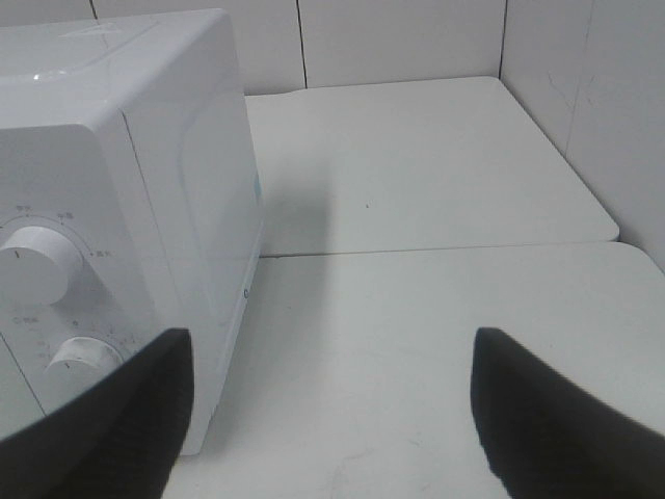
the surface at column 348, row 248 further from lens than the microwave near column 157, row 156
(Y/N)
Y

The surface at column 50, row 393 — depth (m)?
0.318m

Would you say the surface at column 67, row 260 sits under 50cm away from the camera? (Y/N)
Y

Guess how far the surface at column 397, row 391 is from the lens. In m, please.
0.406m

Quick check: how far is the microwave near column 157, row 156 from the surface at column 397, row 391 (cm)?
25.1cm

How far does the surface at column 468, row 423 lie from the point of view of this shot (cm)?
37.7cm

